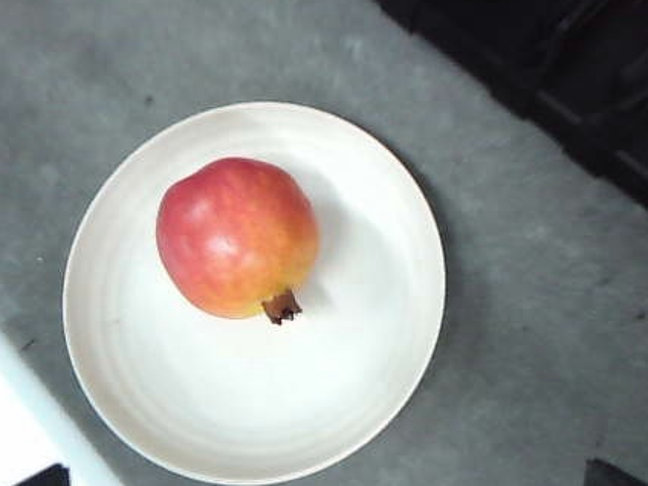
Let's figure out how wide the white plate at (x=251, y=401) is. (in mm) About 200mm, judging by the image.
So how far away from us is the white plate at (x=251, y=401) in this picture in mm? About 364mm.
